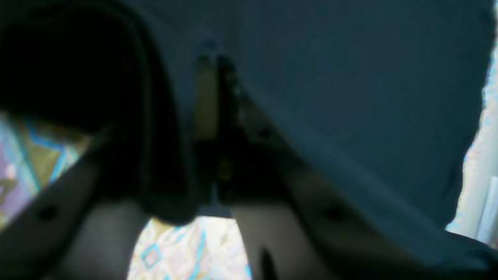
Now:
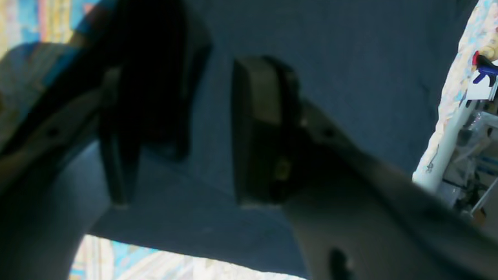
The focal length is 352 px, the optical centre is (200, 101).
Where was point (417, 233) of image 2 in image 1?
on the gripper
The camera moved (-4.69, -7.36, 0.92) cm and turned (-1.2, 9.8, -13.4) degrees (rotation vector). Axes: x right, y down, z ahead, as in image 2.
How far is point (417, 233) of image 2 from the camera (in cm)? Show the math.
Match in image 1: it moves with the camera, so can't triangulate
Depth ≈ 5.7 cm
